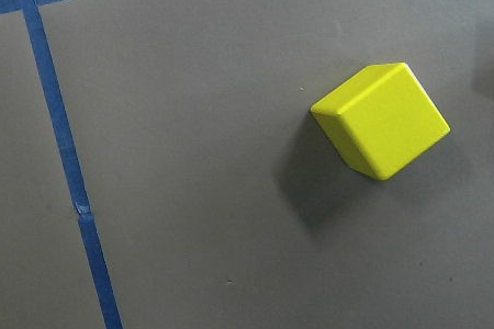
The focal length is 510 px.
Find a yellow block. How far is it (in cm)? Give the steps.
Location: (380, 117)
Edge pixels: (350, 78), (411, 161)
Span in the image = √((411 − 350)² + (161 − 78)²) = 103 px
True span ≈ 6.2 cm
Depth = focal length × true span ÷ span in the image = 510 × 6.2 ÷ 103 = 30.7 cm
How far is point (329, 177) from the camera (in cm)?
33.1
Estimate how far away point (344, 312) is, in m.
0.335
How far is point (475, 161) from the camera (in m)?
0.342
